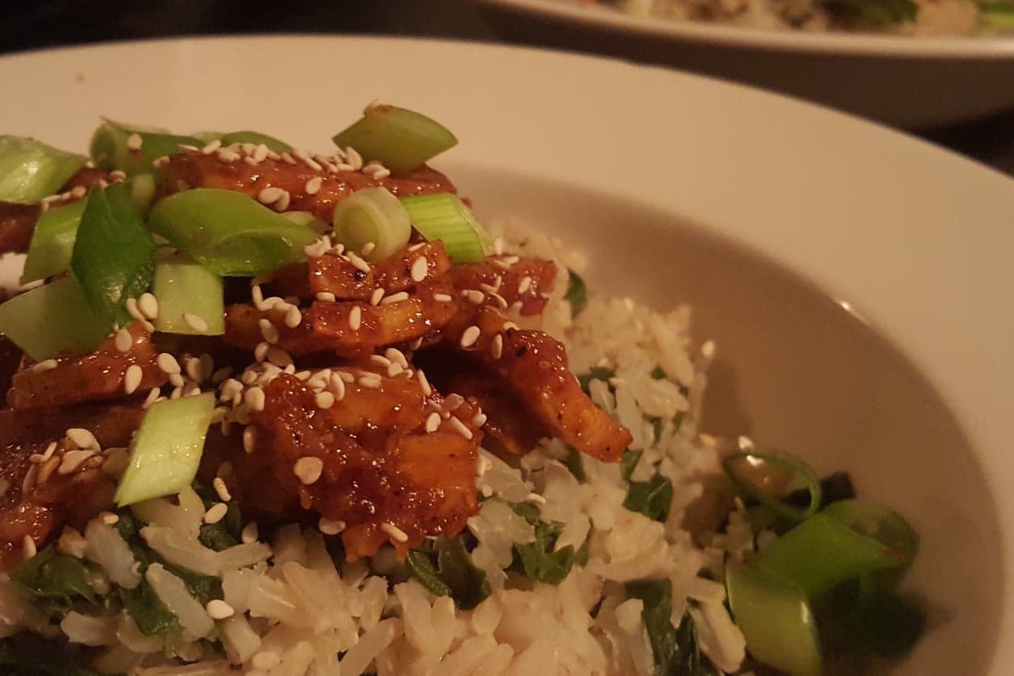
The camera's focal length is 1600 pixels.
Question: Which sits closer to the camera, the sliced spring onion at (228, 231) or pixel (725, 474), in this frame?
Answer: the sliced spring onion at (228, 231)

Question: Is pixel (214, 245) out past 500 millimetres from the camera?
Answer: no

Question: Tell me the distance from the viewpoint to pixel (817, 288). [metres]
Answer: 0.312 metres

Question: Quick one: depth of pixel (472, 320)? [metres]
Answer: 0.268 metres

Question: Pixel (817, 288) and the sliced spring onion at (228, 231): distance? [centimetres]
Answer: 11.9 centimetres

